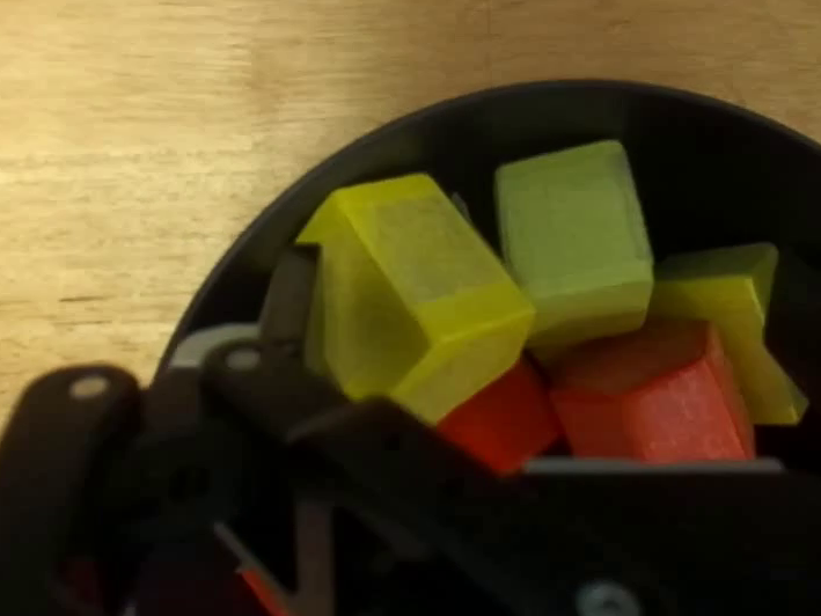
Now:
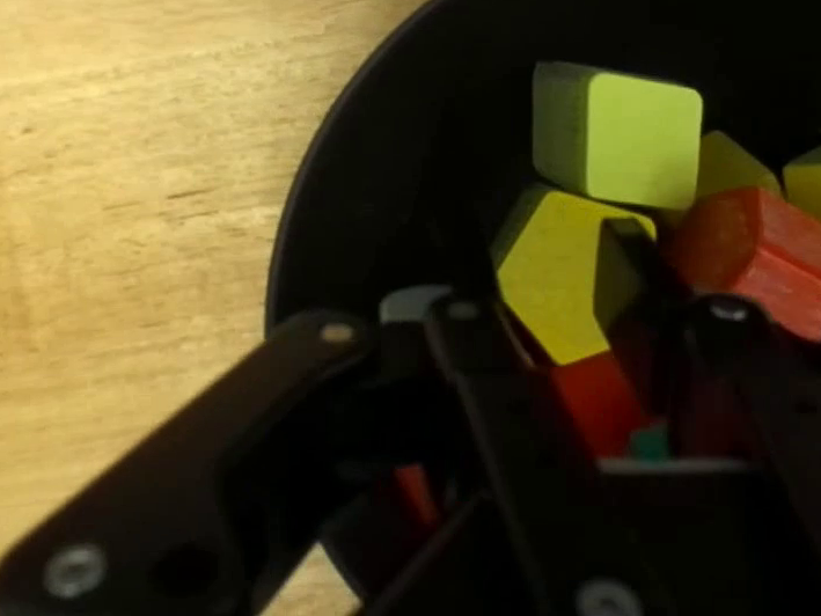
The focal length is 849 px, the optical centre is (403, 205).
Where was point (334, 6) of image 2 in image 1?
[265, 124]
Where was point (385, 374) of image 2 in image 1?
on the gripper
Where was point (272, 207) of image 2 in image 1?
[169, 324]
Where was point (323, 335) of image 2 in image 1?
on the gripper
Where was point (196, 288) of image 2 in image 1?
hidden
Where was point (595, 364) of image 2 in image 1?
hidden
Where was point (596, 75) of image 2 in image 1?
moved
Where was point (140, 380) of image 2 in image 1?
out of view
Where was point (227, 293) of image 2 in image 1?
hidden
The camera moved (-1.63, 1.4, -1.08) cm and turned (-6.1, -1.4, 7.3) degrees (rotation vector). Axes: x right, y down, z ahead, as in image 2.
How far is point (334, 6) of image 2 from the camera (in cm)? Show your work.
In image 1: (265, 124)
Lens distortion: small
Without the rotation = (265, 124) rotated by (6.1, 1.4, -7.3) degrees = (269, 49)
Disparity in x = 269 − 334 = -65 px
Pixels from centre = 269 − 403 = -134 px
Depth = (focal length × move right − pixels from centre × move ahead) ÷ disparity = (849 × (-1.63) − (-134) × (-1.08)) ÷ (-65) = (-1383.87 − 144.72) ÷ (-65) = -1528.59 ÷ (-65) = 23.5 cm
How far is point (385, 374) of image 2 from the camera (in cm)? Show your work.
In image 1: it moves with the camera, so can't triangulate
Depth by eye ≈ 11.9 cm
